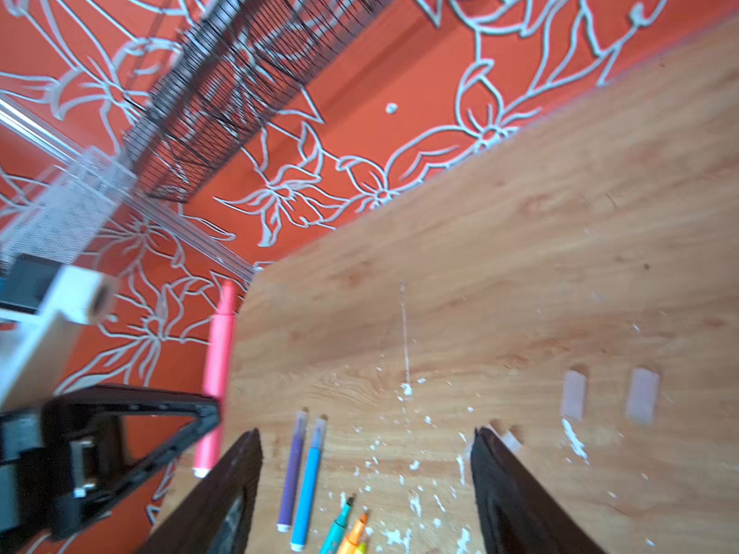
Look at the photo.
gripper-frame vertical shift to the blue pen at (308,491)	down by 32.1 centimeters
vertical error from the gripper's centerline to the purple pen at (286,510), wrist view	down by 34.9 centimeters
the purple pen at (286,510) along-axis offset from the jaw tips	16.2 centimeters
